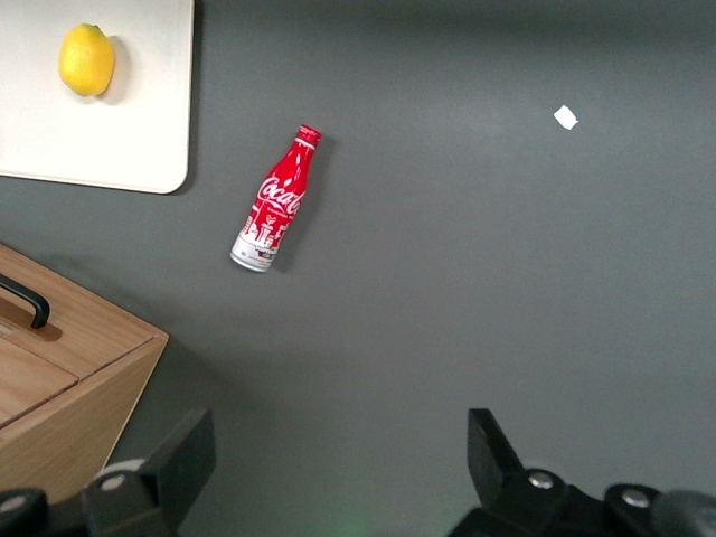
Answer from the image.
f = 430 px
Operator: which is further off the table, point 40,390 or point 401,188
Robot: point 40,390
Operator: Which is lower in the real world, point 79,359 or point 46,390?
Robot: point 79,359
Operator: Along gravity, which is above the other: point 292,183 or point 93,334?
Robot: point 93,334
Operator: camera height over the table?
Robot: about 567 millimetres
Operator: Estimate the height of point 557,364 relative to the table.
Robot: about 0 millimetres
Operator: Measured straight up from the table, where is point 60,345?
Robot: about 140 millimetres
